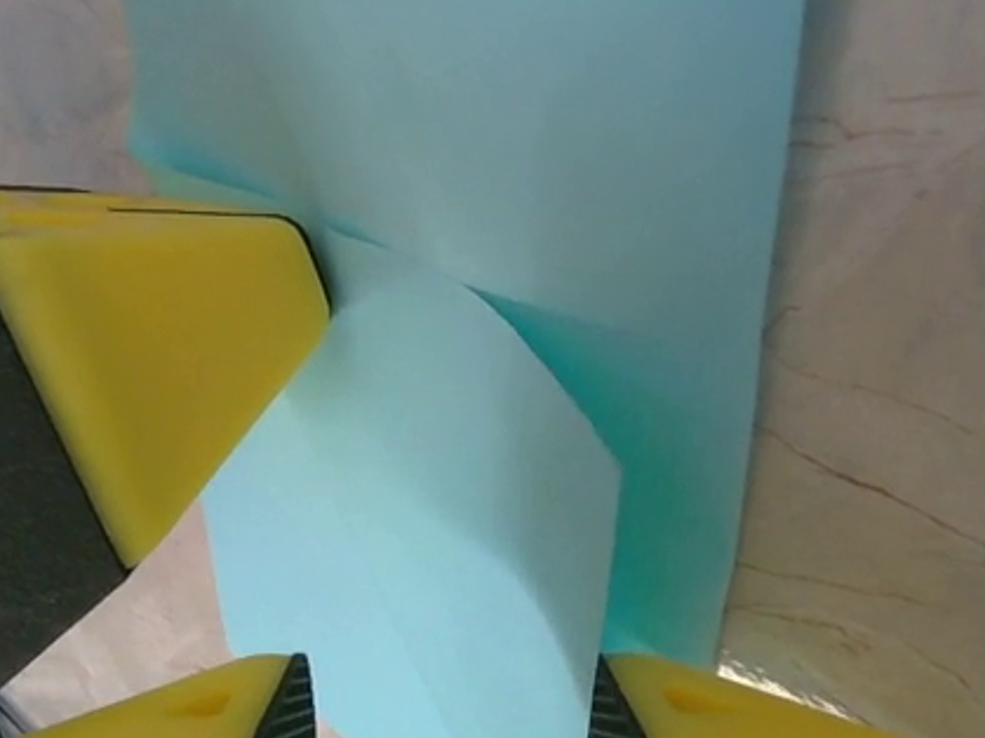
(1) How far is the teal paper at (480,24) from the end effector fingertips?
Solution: 67 mm
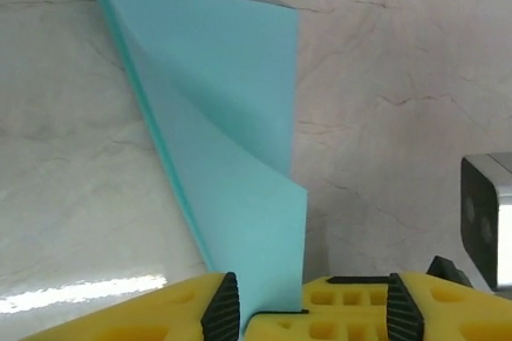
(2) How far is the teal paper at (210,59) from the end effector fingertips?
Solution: 100 mm
